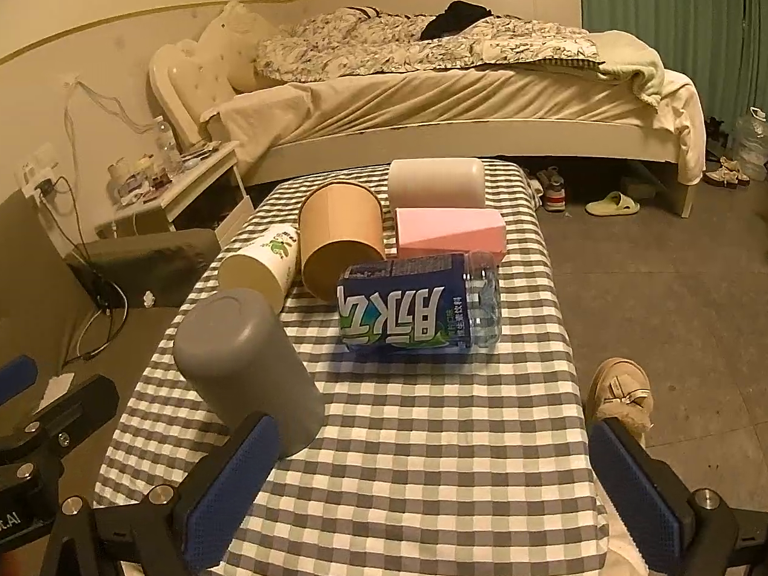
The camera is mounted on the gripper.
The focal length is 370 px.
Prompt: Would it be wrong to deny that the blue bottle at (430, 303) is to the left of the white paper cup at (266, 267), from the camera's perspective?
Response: no

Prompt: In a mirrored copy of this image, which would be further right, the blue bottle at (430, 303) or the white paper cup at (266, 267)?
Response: the white paper cup

